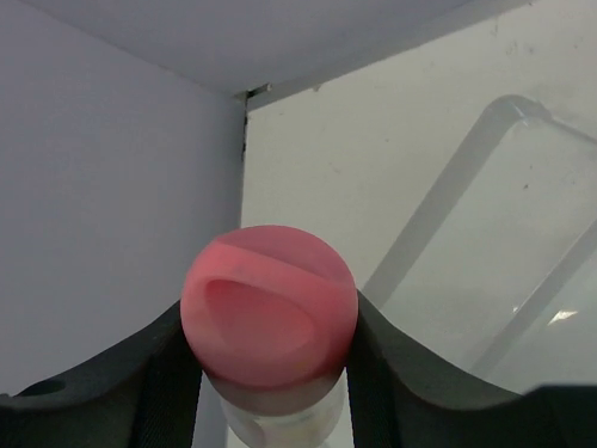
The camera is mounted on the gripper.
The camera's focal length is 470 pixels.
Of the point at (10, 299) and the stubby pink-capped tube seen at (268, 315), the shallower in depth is the stubby pink-capped tube seen at (268, 315).
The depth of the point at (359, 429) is 0.11 m.
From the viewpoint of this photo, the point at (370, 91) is 0.36 m away.
